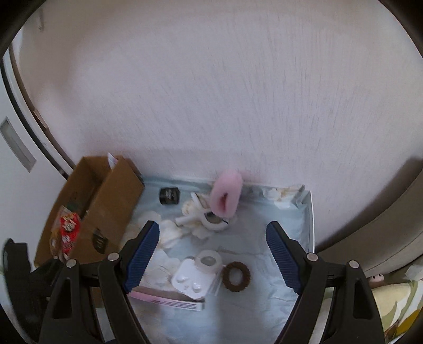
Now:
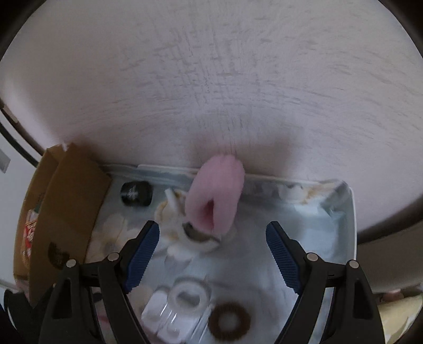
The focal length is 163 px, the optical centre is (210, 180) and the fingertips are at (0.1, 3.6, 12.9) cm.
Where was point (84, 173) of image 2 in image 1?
[126, 179]
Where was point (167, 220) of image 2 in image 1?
[192, 213]
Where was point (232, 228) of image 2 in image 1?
[234, 215]
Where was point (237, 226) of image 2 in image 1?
[238, 214]
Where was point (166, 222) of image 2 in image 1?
[191, 214]
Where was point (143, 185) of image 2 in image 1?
[175, 190]
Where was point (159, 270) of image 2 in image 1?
[187, 245]
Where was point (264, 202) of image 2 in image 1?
[254, 199]
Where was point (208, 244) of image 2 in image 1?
[220, 225]
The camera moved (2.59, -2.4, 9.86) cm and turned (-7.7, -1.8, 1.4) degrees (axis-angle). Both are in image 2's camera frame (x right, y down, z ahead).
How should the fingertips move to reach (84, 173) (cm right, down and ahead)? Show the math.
Same point in image 1: (126, 179)
Lens distortion: too large to triangulate
Estimated depth ≈ 17.5 cm
Right of the camera ≈ -17.5 cm
Down from the camera ≈ -0.9 cm
Offset = (right, down, depth) − fingertips = (-17.5, -0.9, 17.5) − (0.1, 3.6, 12.9) = (-17.6, -4.5, 4.6) cm
Between the fingers? no
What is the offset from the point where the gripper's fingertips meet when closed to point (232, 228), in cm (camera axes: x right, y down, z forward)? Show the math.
Same point in image 1: (234, 215)
Lens distortion: small
With the camera's turn undone = (234, 215) rotated by (7.7, 1.8, -1.4) degrees = (239, 192)
Disparity in y = 192 − 228 = -36 px
Pixels from centre = 192 − 180 = 12 px
Depth = (focal length × move down − pixels from centre × move ahead) ÷ disparity = (163 × (-2.4) − 12 × 9.86) ÷ (-36) = (-391.2 − 118.32) ÷ (-36) = -509.52 ÷ (-36) = 14.2 cm
Right of the camera = (x − centre x) × depth ÷ focal length = (232 − 210) × 14.2 ÷ 163 = 1.9 cm
Down from the camera = (y − centre y) × depth ÷ focal length = (228 − 180) × 14.2 ÷ 163 = 4.2 cm
Offset = (right, down, depth) − fingertips = (1.9, 4.2, 14.2) − (0.1, 3.6, 12.9) = (1.8, 0.6, 1.3) cm
Between the fingers? maybe
